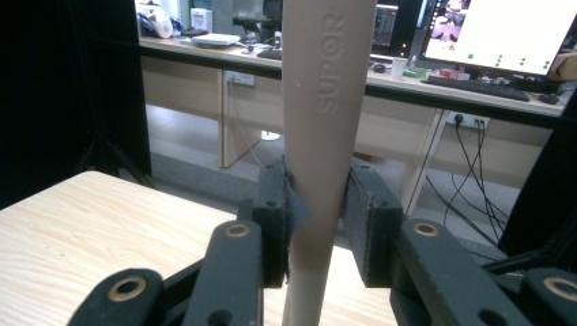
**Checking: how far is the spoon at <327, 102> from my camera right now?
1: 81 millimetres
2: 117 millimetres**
1

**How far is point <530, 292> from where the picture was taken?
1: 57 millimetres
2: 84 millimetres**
1

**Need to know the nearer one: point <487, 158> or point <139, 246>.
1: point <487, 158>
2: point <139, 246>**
2

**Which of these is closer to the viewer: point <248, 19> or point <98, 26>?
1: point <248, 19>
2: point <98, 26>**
2

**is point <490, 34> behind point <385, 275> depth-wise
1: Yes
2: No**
1

